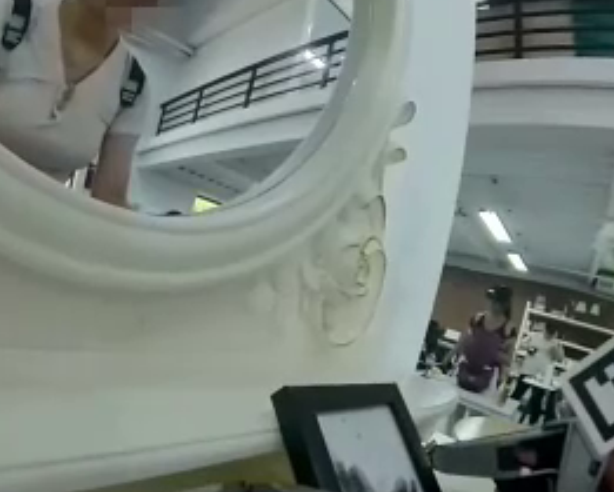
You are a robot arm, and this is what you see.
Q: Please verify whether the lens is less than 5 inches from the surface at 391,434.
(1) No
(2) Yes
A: 1
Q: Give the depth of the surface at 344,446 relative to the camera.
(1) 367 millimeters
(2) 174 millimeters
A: 2
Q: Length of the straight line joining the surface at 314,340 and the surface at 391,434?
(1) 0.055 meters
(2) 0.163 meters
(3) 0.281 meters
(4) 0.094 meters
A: 2
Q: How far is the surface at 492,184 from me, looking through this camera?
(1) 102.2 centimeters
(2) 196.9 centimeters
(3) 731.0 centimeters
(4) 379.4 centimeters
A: 4
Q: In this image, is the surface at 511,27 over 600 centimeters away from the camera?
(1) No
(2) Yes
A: 1
